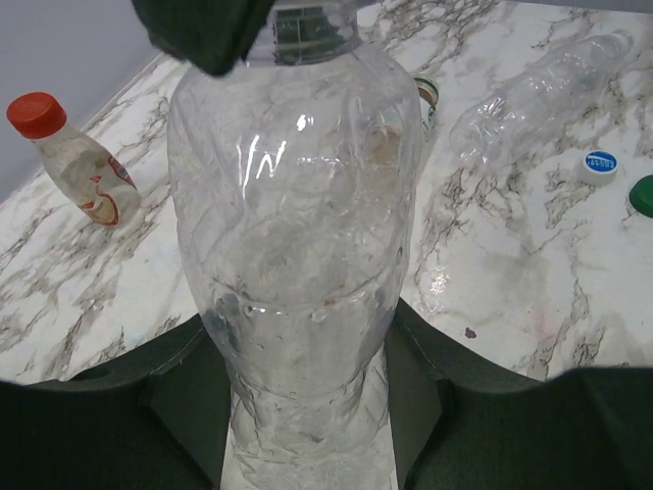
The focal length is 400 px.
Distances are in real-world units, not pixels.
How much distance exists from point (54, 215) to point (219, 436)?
480mm

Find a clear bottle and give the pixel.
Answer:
(296,184)

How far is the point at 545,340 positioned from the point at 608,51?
0.29m

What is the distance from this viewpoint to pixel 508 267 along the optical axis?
0.34 m

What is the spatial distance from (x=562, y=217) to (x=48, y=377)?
1.601 ft

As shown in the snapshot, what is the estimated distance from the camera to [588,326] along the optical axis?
0.30 m

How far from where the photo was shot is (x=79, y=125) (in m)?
0.57

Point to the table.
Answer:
(510,276)

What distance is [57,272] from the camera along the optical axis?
0.43 metres

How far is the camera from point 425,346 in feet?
0.31

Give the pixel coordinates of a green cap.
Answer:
(643,194)

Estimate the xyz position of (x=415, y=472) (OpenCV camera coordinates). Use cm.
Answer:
(2.0, 5.1, 9.1)

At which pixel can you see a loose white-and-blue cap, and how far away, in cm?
(600, 162), 35.4 cm

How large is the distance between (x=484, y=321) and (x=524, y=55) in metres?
0.34

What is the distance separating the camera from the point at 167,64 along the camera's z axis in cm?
60.6

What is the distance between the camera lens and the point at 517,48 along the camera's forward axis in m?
0.48

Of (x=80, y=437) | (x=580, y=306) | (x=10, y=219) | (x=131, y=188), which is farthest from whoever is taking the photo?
(x=10, y=219)

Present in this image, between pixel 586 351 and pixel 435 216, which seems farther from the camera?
pixel 435 216

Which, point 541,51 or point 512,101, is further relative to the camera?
point 541,51

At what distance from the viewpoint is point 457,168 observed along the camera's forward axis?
0.40 meters

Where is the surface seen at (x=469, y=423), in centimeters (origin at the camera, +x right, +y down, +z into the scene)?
(2.0, 2.5, 5.7)
